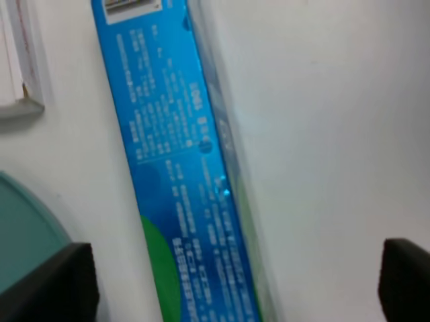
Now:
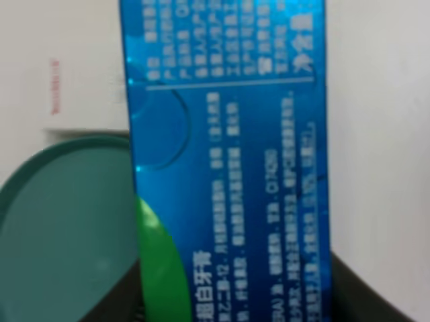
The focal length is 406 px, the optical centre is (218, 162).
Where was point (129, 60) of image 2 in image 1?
moved
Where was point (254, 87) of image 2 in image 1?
moved
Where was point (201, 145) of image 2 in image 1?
moved
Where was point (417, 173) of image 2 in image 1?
[343, 98]
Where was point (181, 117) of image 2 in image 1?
moved
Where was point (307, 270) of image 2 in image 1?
moved
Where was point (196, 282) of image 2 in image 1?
moved
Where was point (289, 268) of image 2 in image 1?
moved
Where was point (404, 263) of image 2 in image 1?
[345, 223]
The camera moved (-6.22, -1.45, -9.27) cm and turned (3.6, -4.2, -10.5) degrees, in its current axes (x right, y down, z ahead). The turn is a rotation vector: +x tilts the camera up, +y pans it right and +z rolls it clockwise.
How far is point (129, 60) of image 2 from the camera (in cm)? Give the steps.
Match in image 1: it moved, so can't triangulate
Depth by eye ~ 8.2 cm
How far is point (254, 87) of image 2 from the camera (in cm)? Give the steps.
Match in image 1: it moved, so can't triangulate
Depth by eye ~ 8.2 cm
